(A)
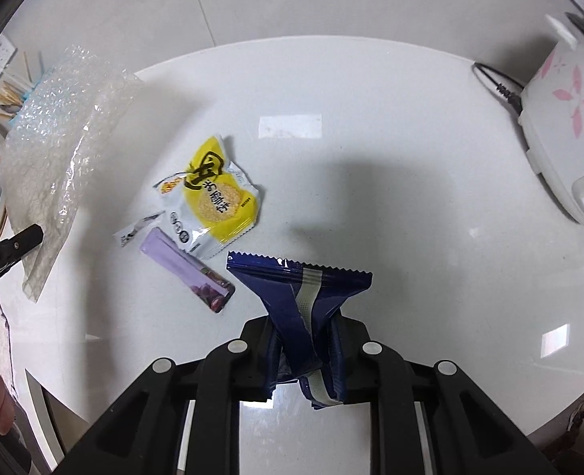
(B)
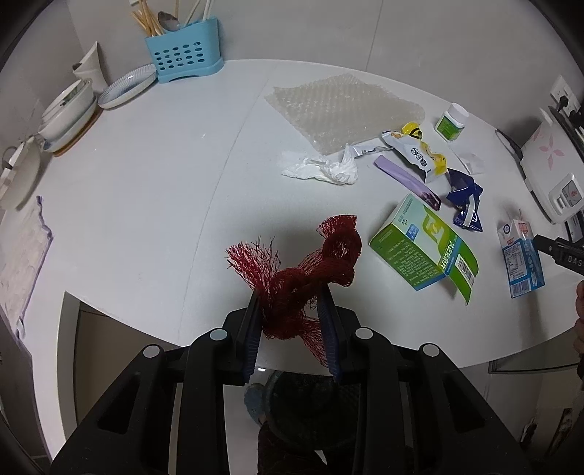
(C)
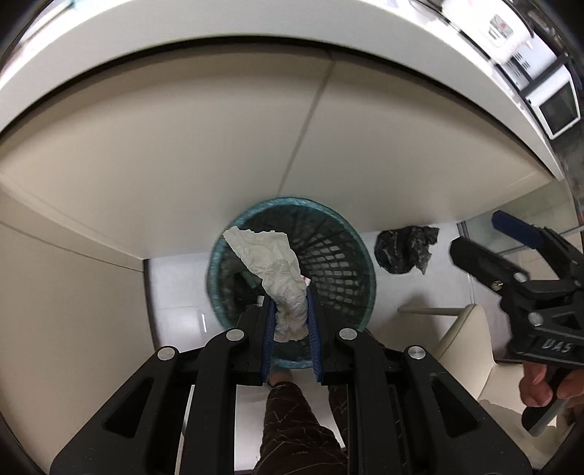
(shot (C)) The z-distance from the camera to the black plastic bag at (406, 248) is 88 cm.
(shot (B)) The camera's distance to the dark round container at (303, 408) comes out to 55 cm.
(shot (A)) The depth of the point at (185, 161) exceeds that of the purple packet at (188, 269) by 3 cm.
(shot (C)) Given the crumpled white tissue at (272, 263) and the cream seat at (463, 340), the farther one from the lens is the cream seat.
